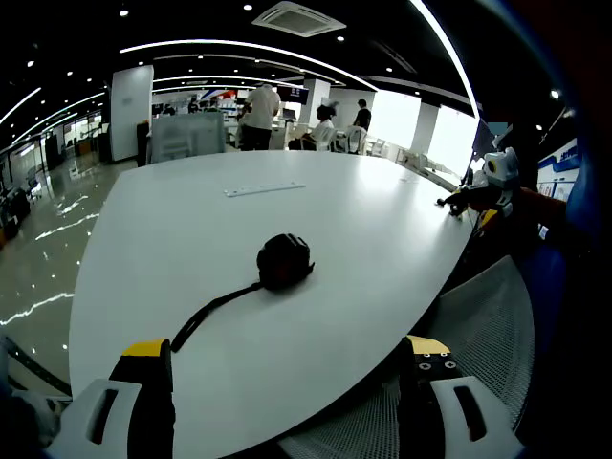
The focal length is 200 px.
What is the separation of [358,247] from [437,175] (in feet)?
9.90

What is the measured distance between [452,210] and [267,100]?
279.9 centimetres

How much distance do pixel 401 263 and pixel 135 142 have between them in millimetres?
5306

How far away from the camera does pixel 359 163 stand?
1.31 m

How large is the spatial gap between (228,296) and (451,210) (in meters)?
1.17

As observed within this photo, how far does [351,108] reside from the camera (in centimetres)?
555.6

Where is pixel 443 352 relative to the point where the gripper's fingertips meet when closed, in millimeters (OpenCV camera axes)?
(75, 1, -40)

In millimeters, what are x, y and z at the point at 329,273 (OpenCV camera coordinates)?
(65, 60, 385)

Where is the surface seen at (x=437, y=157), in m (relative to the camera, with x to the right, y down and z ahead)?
(3.640, -2.163, 3.965)

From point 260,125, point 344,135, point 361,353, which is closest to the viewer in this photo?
point 361,353

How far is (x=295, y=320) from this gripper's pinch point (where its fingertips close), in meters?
0.18

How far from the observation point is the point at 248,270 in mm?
359

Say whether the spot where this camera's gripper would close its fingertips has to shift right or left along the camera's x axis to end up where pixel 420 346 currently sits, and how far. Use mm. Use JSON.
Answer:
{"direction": "right", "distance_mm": 63}

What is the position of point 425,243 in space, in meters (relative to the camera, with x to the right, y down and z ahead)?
(0.405, 0.006, 0.545)

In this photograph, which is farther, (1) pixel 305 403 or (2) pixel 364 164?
(2) pixel 364 164

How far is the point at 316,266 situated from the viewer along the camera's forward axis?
1.295 ft

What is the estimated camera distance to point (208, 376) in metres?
0.20

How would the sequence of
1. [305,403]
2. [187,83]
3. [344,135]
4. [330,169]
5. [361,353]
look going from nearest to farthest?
[305,403]
[361,353]
[330,169]
[344,135]
[187,83]

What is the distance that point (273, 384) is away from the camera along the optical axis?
20.6cm

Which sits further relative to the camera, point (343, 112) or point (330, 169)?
point (343, 112)

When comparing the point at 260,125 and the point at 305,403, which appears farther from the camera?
the point at 260,125

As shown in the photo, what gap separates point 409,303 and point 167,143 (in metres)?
1.32

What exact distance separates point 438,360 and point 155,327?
0.33 meters

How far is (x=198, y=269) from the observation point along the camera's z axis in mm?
338

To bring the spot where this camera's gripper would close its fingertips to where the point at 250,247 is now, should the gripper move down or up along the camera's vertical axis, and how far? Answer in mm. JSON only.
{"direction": "up", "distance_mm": 47}

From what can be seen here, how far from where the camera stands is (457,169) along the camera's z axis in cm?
355.2

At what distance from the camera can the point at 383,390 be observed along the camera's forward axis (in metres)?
0.21
